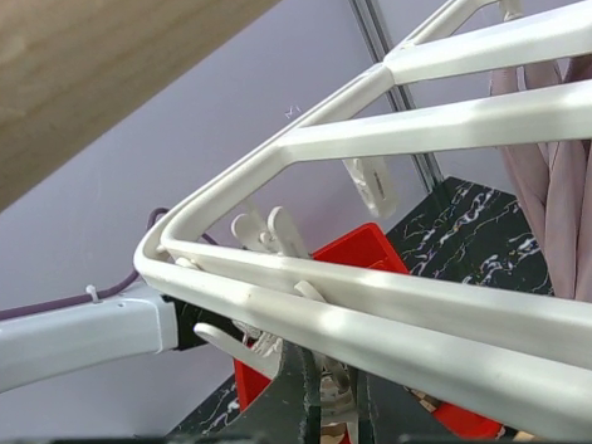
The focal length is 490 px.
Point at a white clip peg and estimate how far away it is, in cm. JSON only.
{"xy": [370, 172], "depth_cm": 24.4}
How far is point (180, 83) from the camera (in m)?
0.671
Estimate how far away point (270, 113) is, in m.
0.756
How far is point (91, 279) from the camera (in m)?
0.703
